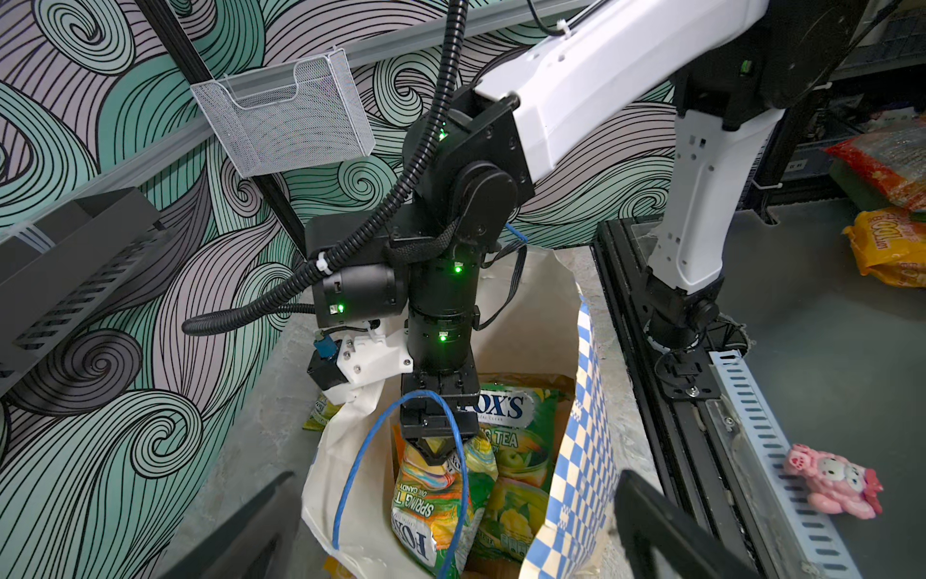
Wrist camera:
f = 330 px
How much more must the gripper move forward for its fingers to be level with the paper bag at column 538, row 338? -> Measured along the approach axis, the fingertips are short of the paper bag at column 538, row 338 by 28.2 cm.
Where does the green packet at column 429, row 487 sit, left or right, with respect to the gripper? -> For alignment with the green packet at column 429, row 487, the direction of travel is left.
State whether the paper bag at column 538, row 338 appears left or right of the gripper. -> The lateral correction needed for the paper bag at column 538, row 338 is to the right.
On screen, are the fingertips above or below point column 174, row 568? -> The fingertips appear above point column 174, row 568 in the picture.
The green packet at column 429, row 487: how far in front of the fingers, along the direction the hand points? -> The remaining forward travel before the fingers are even with the green packet at column 429, row 487 is 14.0 cm.
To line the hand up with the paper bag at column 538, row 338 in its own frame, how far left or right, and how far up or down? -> In gripper coordinates, pointing the fingers straight at the paper bag at column 538, row 338 calls for a shift of 10.8 cm to the right and 14.0 cm down.
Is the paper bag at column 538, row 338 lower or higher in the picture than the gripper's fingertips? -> The paper bag at column 538, row 338 is higher in the picture.
